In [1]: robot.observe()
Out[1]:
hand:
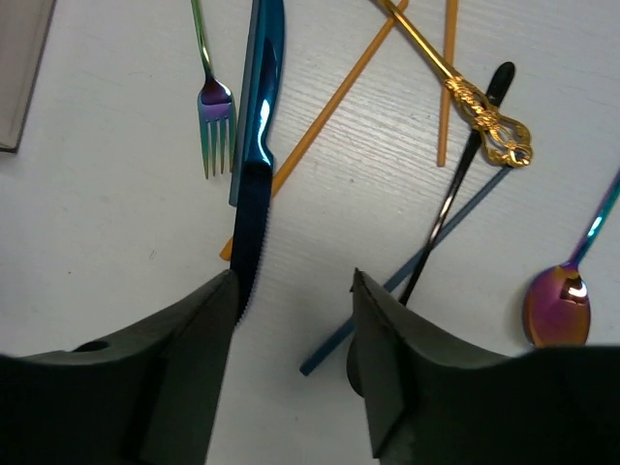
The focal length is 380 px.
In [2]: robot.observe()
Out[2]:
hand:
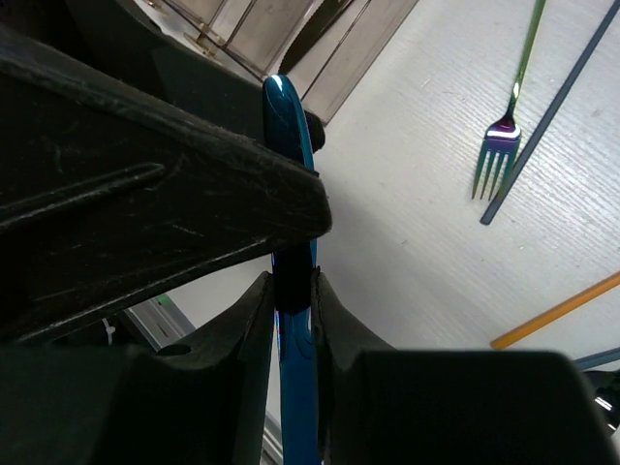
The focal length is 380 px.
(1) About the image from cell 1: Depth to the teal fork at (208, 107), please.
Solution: approximately 0.234 m
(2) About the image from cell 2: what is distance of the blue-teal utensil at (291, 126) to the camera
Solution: approximately 0.124 m
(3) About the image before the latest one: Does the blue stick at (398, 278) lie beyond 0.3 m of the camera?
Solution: no
